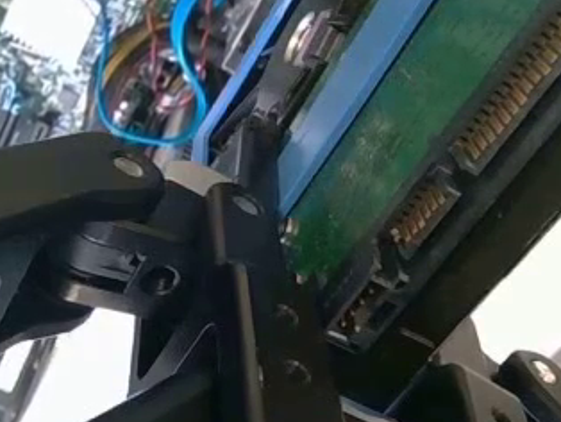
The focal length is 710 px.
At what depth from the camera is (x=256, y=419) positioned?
7.4cm

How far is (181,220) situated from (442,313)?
0.04 metres

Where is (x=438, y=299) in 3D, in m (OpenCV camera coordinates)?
(0.024, 0.014, 0.108)

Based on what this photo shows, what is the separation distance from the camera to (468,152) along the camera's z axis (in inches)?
4.01

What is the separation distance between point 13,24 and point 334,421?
38.4 centimetres

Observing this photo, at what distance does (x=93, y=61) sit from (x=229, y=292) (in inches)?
13.92

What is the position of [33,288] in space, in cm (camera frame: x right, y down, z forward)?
(-3.7, 1.1, 10.4)

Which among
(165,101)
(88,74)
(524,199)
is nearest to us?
(524,199)

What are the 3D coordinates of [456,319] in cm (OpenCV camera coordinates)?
(2.7, 1.7, 10.9)

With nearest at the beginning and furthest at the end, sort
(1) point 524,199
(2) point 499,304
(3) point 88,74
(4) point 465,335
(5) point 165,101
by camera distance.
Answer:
(1) point 524,199
(4) point 465,335
(5) point 165,101
(3) point 88,74
(2) point 499,304

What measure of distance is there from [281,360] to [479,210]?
0.123 ft

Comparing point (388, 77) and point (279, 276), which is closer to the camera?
point (279, 276)

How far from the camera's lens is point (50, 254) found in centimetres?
10.3

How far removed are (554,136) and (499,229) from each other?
0.01m

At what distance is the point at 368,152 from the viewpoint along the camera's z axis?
0.12 m

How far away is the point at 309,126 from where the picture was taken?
0.15 m

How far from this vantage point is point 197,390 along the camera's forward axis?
8.2cm

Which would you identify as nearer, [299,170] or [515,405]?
[515,405]

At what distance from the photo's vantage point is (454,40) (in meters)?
0.11

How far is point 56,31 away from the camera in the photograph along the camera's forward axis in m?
0.41

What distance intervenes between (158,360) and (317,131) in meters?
0.06

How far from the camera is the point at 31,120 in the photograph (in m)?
0.44

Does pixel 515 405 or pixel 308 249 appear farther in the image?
pixel 308 249
